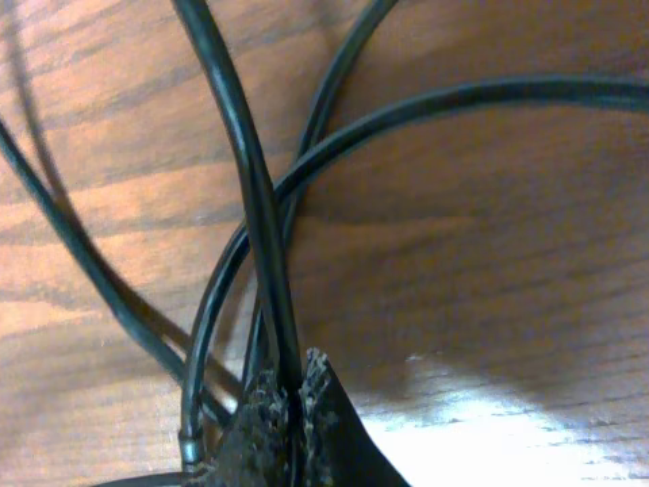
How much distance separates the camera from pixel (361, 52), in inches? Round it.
Close to 4 in.
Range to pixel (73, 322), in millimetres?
I'd say 121 mm.
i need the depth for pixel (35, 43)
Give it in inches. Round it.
Looks like 5 in.
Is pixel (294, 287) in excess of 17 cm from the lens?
nope
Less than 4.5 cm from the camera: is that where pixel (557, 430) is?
nope
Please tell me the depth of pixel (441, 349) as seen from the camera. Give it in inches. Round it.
About 4 in from the camera.
